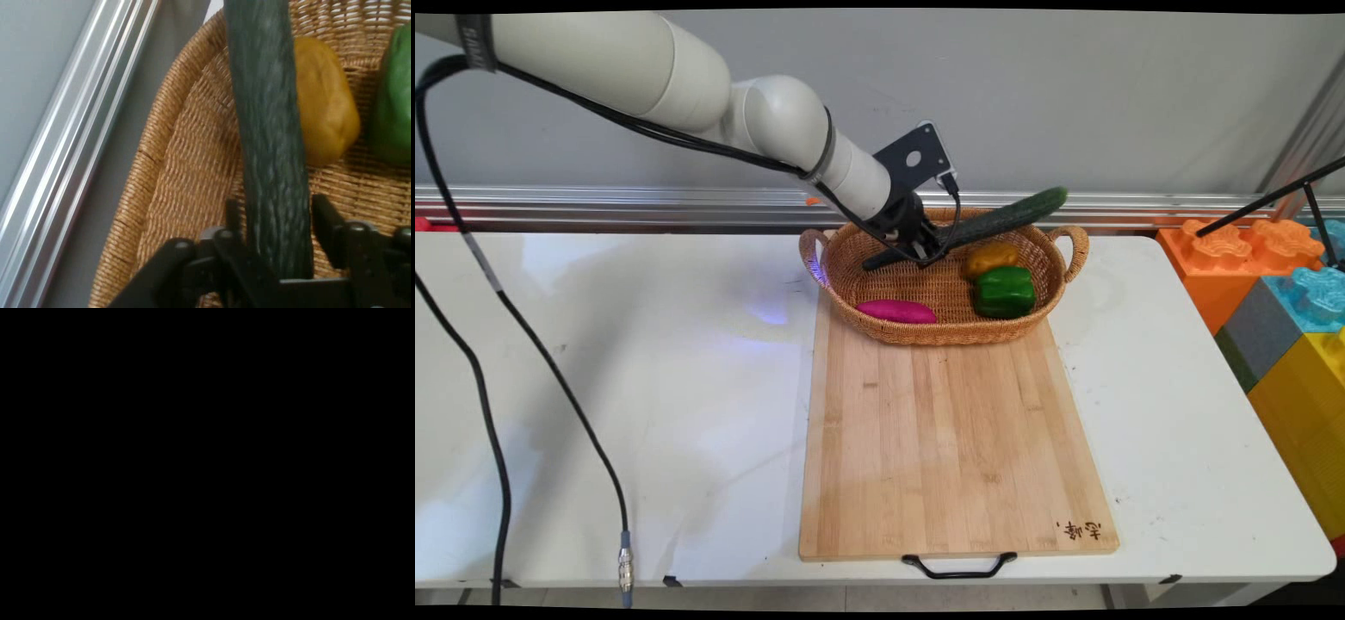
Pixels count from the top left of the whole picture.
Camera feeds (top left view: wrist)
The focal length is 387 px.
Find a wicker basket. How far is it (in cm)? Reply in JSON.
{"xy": [168, 193], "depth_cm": 28.1}
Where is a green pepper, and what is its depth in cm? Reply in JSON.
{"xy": [395, 109], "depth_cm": 22.0}
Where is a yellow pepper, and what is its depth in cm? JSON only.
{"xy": [324, 109], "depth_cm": 23.5}
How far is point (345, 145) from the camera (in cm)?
24.1
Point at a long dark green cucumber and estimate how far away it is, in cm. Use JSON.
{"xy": [266, 116], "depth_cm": 16.4}
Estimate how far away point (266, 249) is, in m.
0.162
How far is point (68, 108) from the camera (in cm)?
36.4
